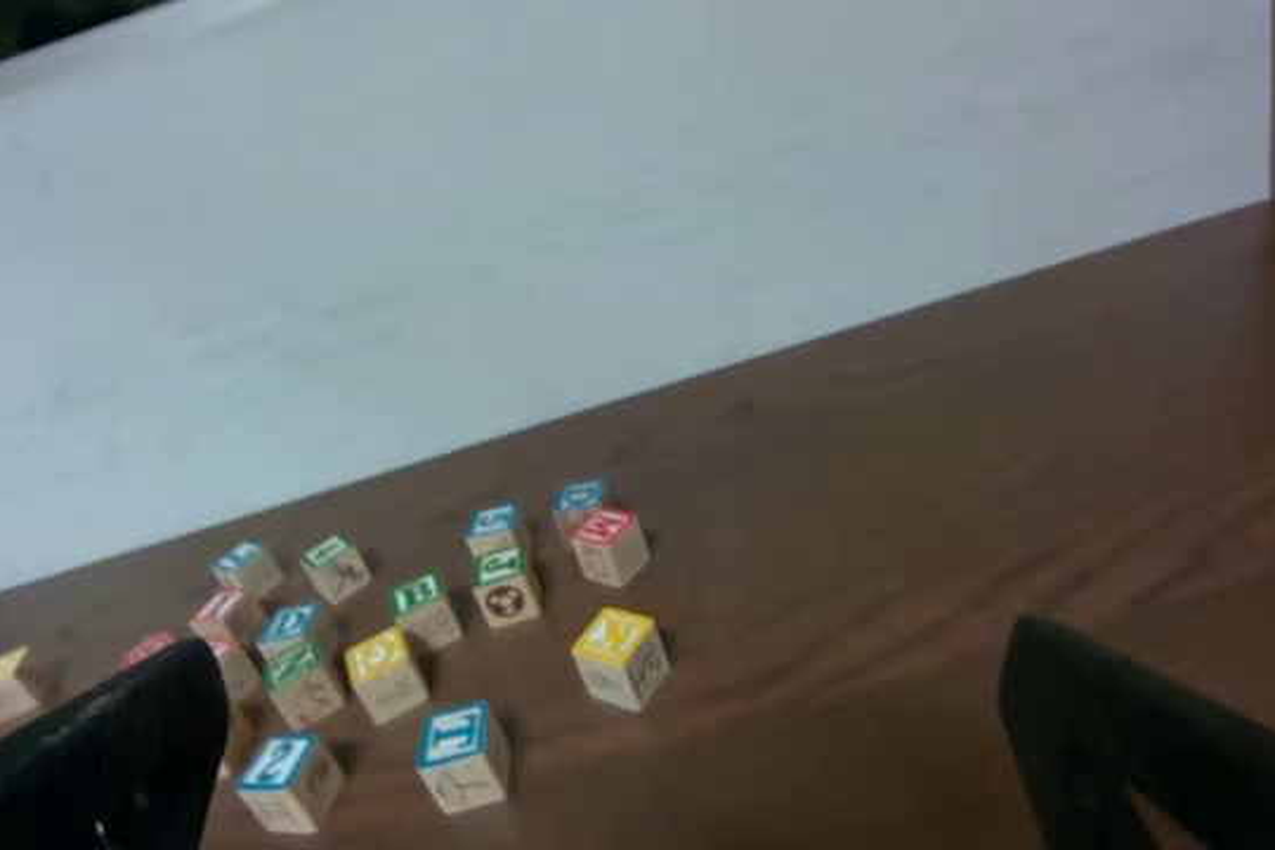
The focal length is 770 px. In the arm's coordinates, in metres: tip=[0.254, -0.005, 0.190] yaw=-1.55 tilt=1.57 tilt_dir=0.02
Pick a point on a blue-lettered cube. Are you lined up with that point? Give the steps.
Blue-lettered cube: pixel (289, 782)
Spot straight below the gripper: below the image
Offset right in the image: about -0.190 m
Offset up in the image: about 0.161 m
Image right, in the arm's axes = (cos(yaw), sin(yaw)) = (cos(-1.55), sin(-1.55)) = (0.021, -1.000)
Image up, in the arm's axes = (-sin(yaw), cos(yaw)) = (1.000, 0.021)
Move = offset right * image right + offset up * image up = -0.190 * (0.021, -1.000) + 0.161 * (1.000, 0.021) = (0.157, 0.193) m
Goal = tip + move = (0.254, -0.005) + (0.157, 0.193) = (0.411, 0.188) m
Length of the move = sqrt(0.157^2 + 0.193^2) = 0.249 m
Lined up (within 0.02 m)? 0.249 >= 0.02, so no
